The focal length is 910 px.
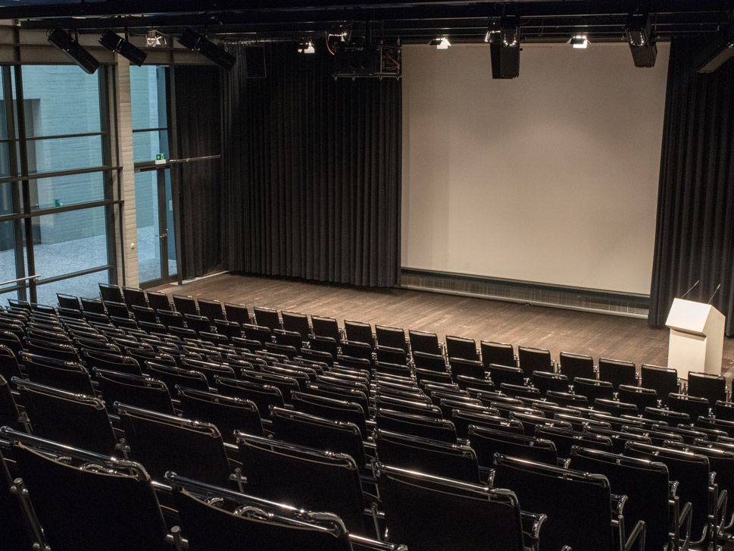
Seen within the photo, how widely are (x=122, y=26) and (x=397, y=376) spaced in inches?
223

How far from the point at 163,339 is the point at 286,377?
108 inches

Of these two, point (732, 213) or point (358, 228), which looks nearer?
point (732, 213)

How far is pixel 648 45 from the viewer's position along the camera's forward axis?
905 cm

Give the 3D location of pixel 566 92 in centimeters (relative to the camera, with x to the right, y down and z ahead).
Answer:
(328, -301, 1513)

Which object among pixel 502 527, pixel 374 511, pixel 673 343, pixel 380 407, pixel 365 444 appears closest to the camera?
pixel 502 527

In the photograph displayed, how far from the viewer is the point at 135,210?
54.8ft

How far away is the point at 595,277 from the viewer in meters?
15.5

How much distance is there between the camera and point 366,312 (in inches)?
618

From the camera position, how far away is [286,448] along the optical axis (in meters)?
3.54

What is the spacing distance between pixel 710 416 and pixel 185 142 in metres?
12.2

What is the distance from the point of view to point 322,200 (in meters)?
17.8

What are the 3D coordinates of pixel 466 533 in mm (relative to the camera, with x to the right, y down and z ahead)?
(335, 869, 3068)

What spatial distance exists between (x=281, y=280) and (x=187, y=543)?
15.4 meters

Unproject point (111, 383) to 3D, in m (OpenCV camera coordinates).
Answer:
(-1.49, 0.63, 5.30)

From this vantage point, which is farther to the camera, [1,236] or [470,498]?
[1,236]

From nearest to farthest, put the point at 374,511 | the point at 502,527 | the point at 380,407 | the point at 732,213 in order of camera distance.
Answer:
the point at 502,527 < the point at 374,511 < the point at 380,407 < the point at 732,213

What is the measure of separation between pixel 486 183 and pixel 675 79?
3.62 metres

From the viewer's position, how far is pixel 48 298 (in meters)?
15.5

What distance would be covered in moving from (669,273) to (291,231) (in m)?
7.32

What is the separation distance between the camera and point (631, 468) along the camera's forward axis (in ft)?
14.4

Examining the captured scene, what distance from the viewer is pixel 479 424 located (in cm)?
585

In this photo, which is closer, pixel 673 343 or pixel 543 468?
pixel 543 468
